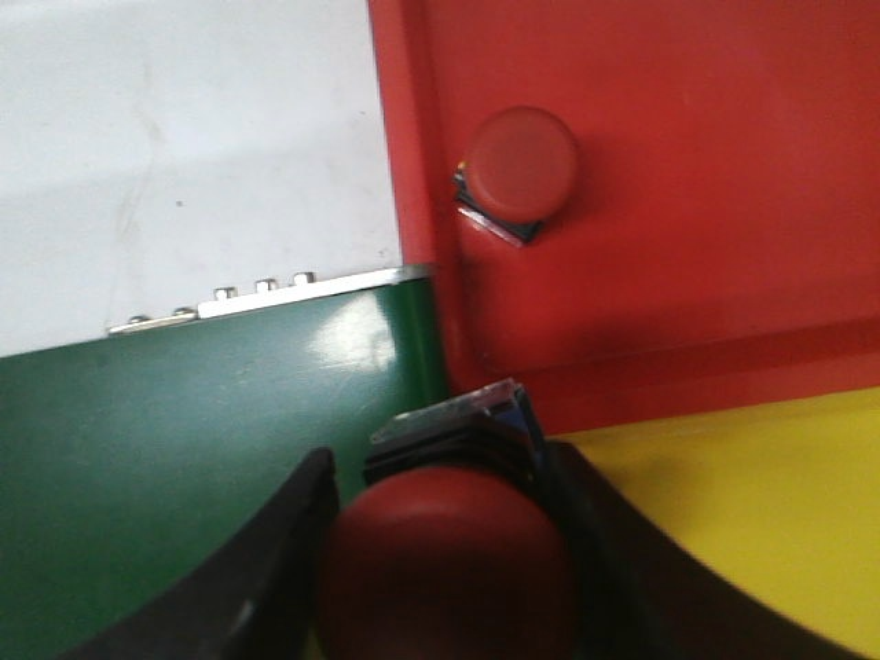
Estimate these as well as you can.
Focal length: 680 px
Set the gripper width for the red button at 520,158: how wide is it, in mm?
Somewhere near 36mm.
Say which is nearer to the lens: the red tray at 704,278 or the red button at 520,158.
The red button, by the look of it.
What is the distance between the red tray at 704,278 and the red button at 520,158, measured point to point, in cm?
It's about 11.9cm.
